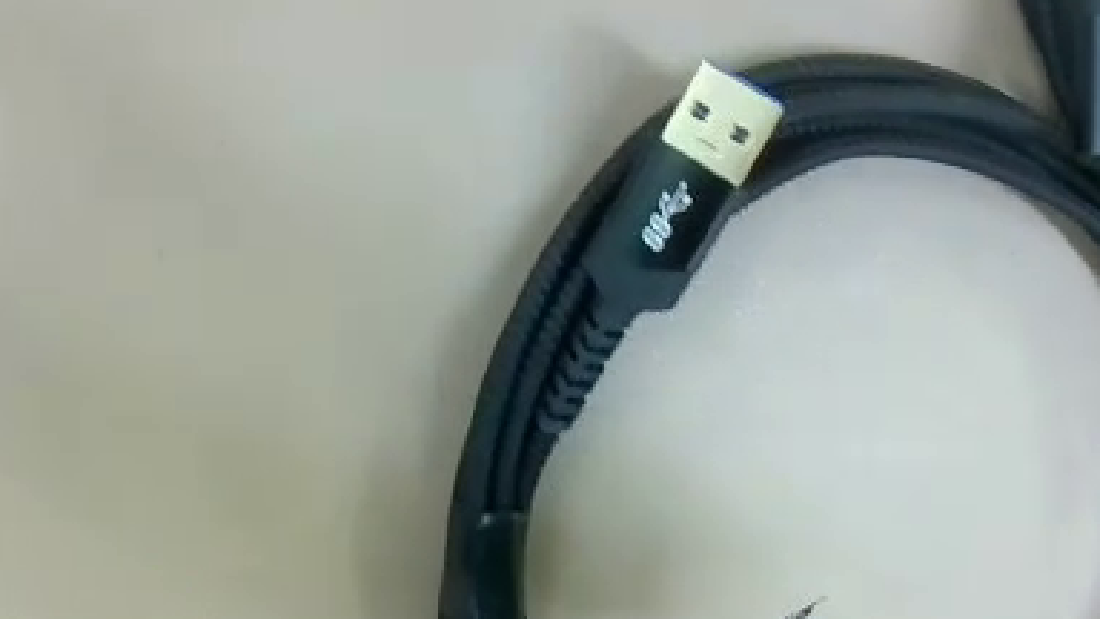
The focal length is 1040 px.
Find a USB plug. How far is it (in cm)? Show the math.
Location: (674, 204)
Endpoints: (611, 310), (744, 82)
Span in pixels = sqrt((744 - 611)^2 + (310 - 82)^2) = 264 px
Physical span: about 3.7 cm
Depth = focal length * physical span / span in pixels = 1040 * 3.7 / 264 = 14.6 cm
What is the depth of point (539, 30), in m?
0.153
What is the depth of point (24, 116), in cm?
15.0
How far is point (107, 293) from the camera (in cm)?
15.8
